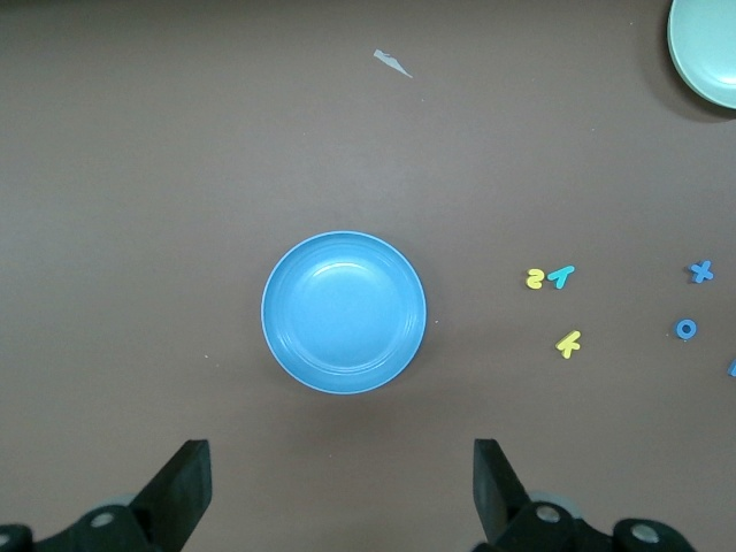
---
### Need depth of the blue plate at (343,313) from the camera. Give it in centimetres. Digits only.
55.2

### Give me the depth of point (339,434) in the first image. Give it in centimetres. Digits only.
56.8

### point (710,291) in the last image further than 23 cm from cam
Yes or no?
Yes

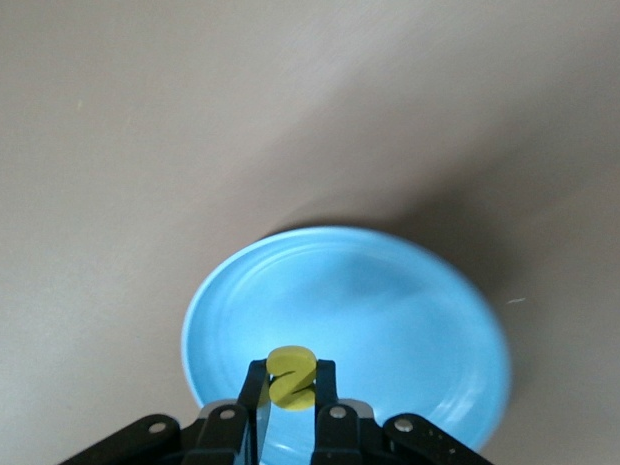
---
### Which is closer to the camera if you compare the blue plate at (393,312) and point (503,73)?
point (503,73)

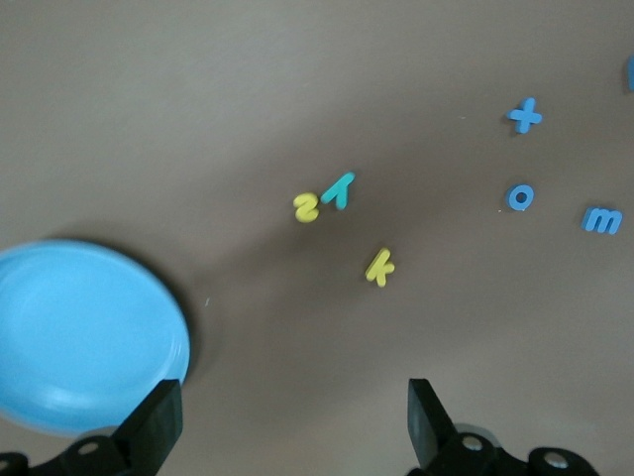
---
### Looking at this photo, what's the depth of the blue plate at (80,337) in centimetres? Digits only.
35.8

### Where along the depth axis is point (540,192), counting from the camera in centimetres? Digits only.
36.8

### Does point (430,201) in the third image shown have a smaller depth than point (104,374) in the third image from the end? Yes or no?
Yes

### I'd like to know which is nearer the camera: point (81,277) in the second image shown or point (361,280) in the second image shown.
point (361,280) in the second image shown

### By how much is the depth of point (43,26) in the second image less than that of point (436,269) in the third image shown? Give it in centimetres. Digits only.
16.7

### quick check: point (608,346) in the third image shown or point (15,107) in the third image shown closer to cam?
point (15,107) in the third image shown

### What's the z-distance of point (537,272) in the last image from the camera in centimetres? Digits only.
39.7

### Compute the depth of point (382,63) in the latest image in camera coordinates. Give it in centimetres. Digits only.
31.7

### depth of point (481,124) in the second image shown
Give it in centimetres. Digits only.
19.2

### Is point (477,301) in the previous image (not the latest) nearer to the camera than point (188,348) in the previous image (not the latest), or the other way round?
point (477,301) in the previous image (not the latest)

